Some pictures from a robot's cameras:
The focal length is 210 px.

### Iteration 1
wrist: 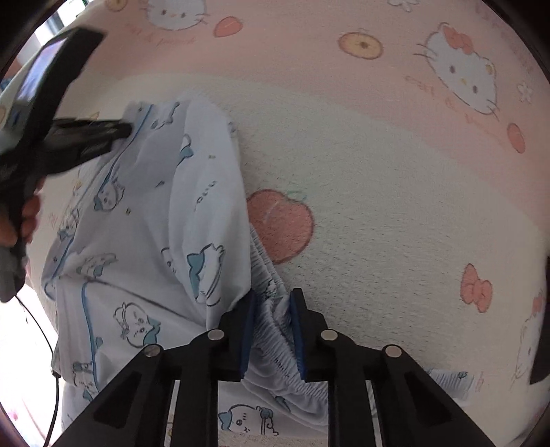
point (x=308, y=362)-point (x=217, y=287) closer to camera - Point (x=308, y=362)
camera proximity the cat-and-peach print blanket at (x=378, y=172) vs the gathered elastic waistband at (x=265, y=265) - The gathered elastic waistband
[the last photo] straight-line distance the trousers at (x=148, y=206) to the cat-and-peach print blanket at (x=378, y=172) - 17.4 cm

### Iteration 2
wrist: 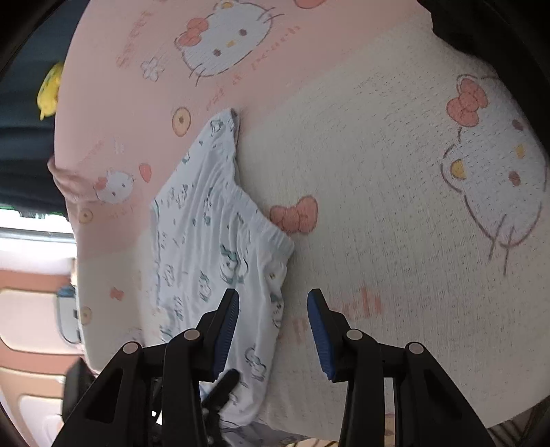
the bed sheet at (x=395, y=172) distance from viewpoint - 12.7 cm
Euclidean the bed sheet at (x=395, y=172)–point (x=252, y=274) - 14.2 cm
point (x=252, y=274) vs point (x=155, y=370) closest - Point (x=155, y=370)
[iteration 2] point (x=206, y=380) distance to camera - 6.2 cm
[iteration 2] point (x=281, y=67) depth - 19.0 cm
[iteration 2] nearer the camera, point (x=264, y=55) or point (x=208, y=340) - Point (x=208, y=340)
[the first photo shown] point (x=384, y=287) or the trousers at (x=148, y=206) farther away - The trousers at (x=148, y=206)
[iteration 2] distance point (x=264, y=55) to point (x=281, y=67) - 5.6 cm
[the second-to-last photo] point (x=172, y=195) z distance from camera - 12.9 cm
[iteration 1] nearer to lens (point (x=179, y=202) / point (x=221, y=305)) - Point (x=221, y=305)
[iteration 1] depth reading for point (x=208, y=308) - 9.7 cm
